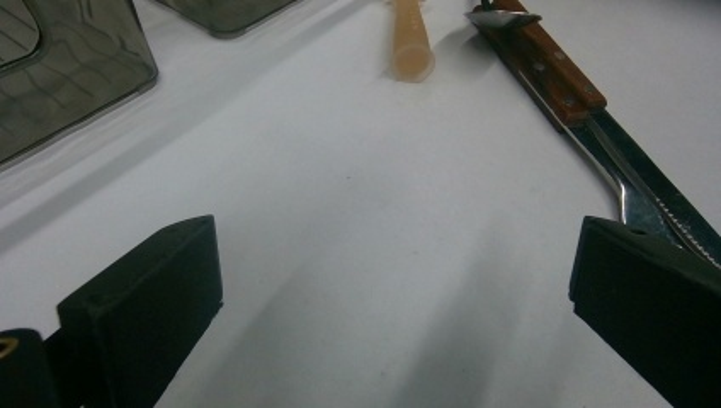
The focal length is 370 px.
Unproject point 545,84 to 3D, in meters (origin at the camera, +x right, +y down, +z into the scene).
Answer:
(0.090, -0.059, 0.180)

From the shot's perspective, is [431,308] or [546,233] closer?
[431,308]

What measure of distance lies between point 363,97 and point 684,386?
0.488ft

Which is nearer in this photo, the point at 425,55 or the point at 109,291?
the point at 109,291

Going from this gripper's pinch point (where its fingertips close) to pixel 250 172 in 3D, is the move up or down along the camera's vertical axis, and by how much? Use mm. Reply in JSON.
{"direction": "up", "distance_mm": 20}

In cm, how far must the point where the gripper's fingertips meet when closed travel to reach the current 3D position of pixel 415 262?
2.2

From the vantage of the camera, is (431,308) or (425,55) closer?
(431,308)

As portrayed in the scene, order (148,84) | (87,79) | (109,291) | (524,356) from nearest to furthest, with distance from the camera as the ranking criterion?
(109,291), (524,356), (87,79), (148,84)

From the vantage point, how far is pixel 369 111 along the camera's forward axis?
169 millimetres

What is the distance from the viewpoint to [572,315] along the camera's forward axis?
124 millimetres

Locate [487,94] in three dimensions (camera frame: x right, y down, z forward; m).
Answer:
(0.064, -0.056, 0.186)

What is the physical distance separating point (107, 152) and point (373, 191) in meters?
0.10

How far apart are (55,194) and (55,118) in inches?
1.19

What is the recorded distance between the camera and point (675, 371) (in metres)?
0.06

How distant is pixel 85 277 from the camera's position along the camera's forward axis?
0.11m

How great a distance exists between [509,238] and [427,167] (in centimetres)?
4.3

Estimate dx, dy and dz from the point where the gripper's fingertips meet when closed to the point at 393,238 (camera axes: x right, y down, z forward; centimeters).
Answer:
(0.2, 0.5, 2.0)

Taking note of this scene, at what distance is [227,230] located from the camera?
0.13m

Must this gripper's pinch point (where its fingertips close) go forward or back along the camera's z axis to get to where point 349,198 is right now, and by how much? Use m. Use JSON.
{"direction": "forward", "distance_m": 0.028}

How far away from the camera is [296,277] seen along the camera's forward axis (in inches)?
4.78

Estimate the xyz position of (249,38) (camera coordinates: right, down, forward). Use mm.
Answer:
(-58, -86, 190)

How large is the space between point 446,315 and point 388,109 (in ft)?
0.32

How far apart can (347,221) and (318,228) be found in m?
0.01

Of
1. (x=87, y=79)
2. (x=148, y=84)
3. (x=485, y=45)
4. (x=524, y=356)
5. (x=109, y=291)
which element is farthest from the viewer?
(x=485, y=45)

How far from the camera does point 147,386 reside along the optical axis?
0.06m

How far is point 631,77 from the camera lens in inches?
8.29

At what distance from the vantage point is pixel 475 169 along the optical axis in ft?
0.52
